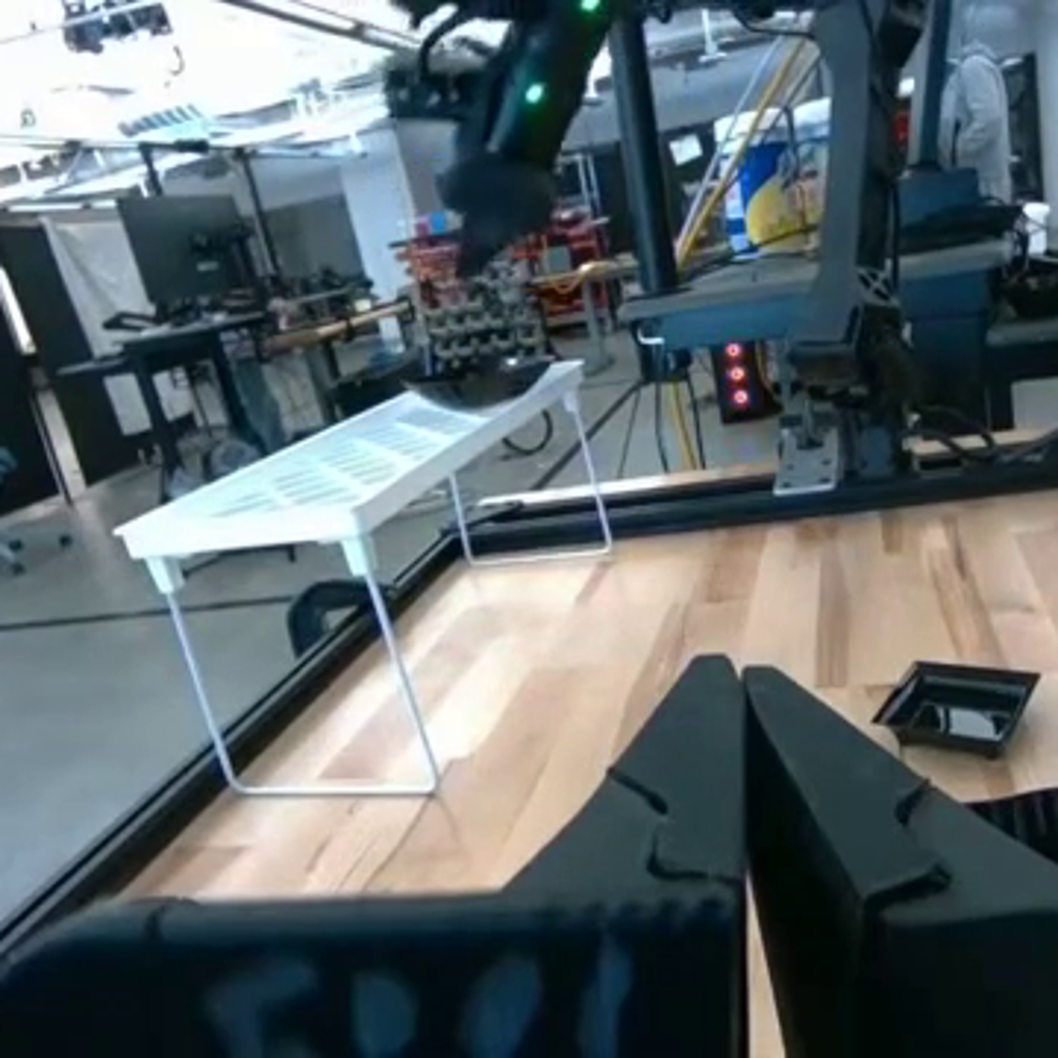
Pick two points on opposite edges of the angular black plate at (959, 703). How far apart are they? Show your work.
True size ≈ 5.7 cm
Edge pixels: (893, 695), (1020, 717)
Apparent size = √((1020 − 893)² + (717 − 695)²) = 129 px
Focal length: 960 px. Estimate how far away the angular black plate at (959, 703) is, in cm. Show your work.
Depth = focal length × true size / apparent size = 960 × 5.7 / 129 = 42.4 cm
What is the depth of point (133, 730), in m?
2.523
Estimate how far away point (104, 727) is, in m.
2.591
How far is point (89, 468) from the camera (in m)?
4.581
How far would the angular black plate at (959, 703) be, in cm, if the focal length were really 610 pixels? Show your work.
Depth = focal length × true size / apparent size = 610 × 5.7 / 129 = 27.0 cm
